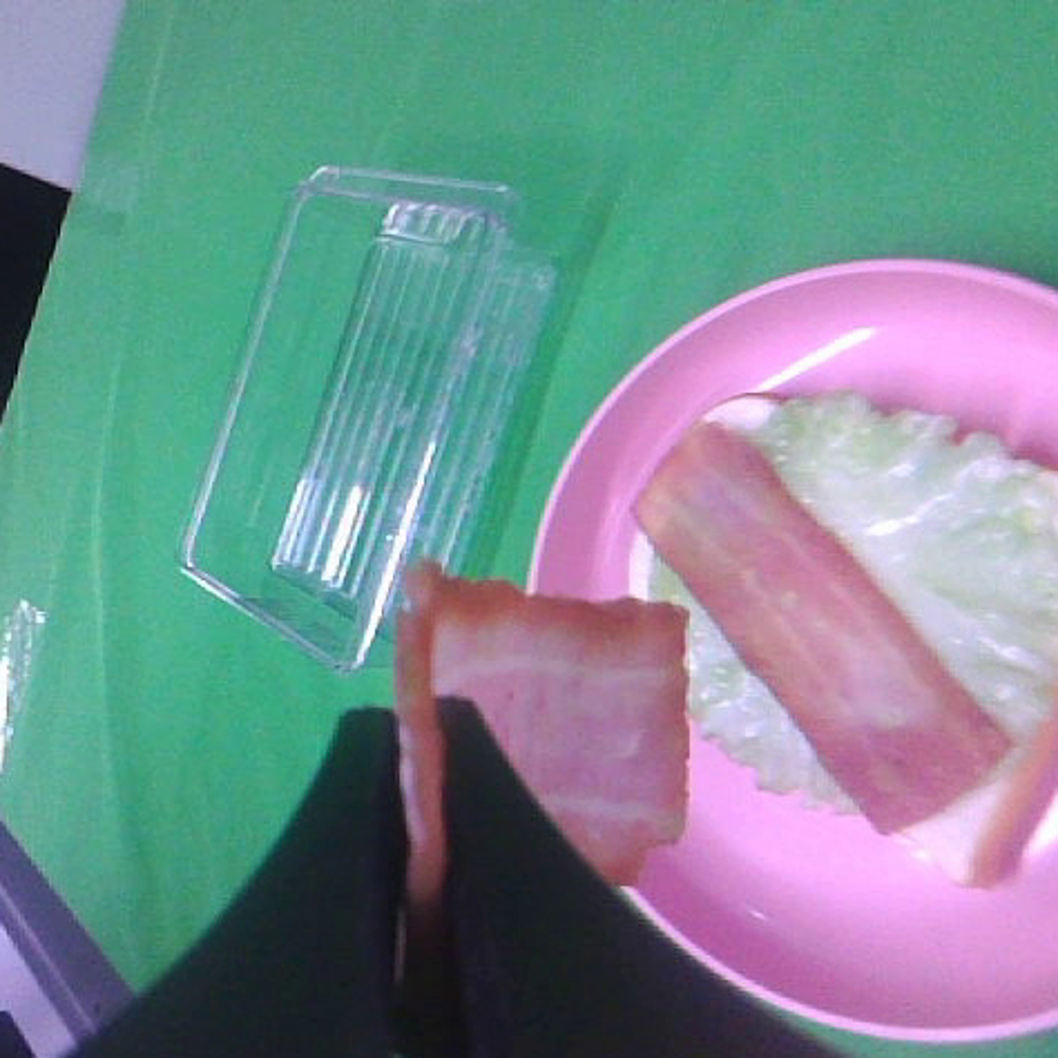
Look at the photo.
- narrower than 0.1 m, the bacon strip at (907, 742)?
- yes
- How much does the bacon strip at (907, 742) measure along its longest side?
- 0.124 m
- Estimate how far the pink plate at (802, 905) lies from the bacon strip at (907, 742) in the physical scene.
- 0.062 m
